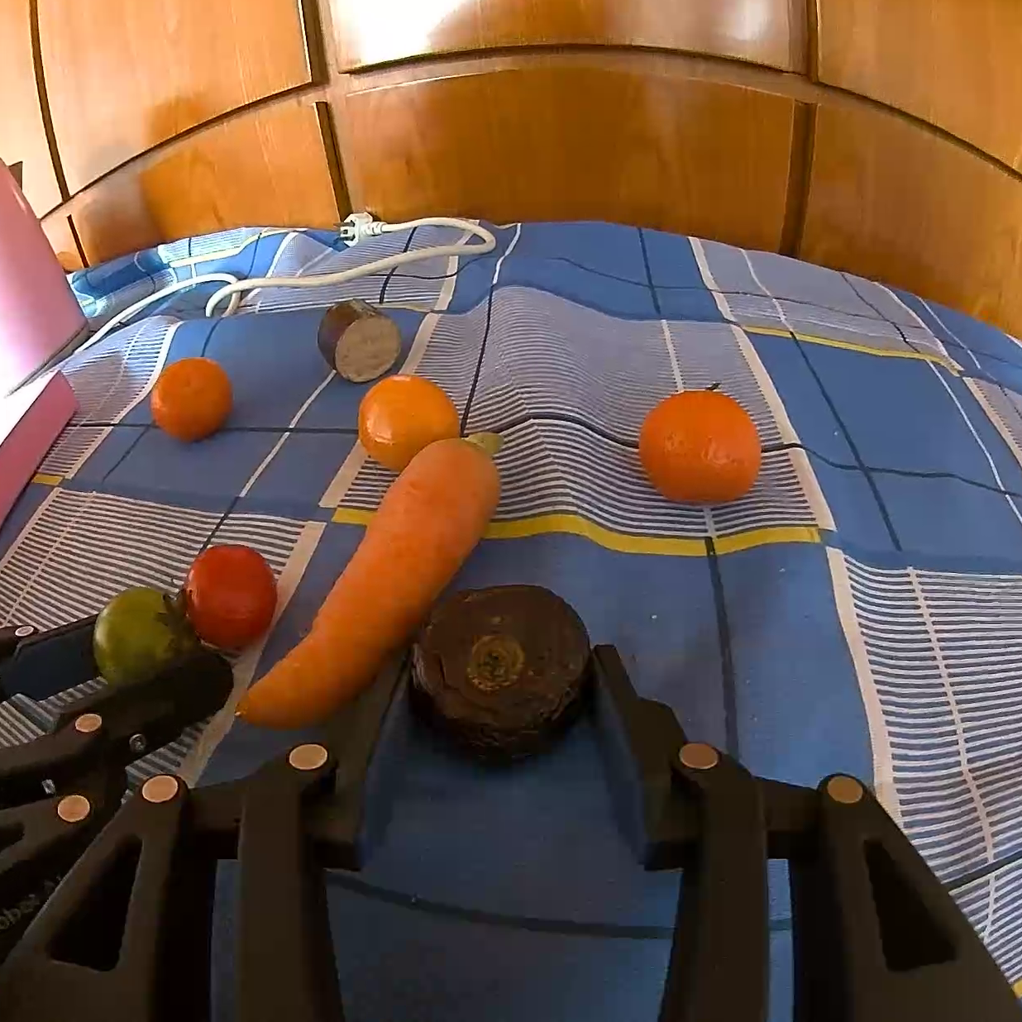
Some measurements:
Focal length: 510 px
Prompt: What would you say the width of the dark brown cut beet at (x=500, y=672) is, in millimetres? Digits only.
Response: 38

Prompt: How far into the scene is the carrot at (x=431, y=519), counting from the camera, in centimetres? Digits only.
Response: 13.3

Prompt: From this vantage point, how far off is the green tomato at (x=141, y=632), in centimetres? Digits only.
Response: 10.8

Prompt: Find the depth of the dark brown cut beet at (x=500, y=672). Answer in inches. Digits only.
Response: 4.1

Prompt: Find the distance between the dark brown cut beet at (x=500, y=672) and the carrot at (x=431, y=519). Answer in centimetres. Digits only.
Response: 4.8

